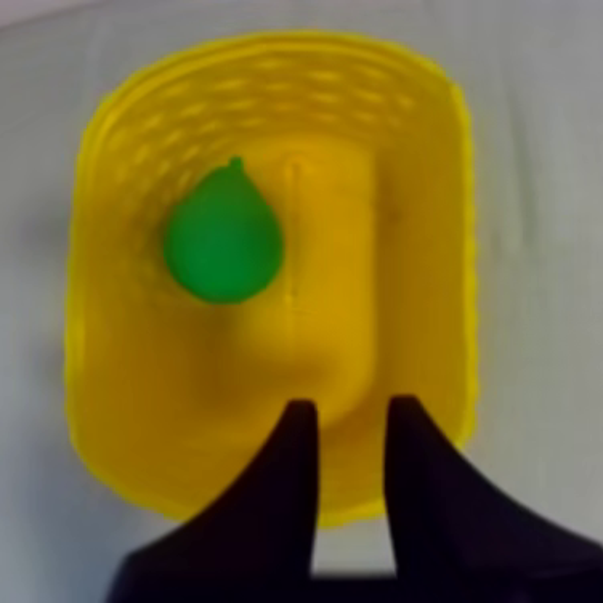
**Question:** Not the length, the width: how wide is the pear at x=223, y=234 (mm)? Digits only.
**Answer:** 65

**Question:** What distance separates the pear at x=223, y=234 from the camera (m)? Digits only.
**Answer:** 0.319

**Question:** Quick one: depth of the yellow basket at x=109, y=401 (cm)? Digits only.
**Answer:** 30.1

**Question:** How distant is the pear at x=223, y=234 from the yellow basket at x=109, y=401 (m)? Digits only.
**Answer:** 0.105

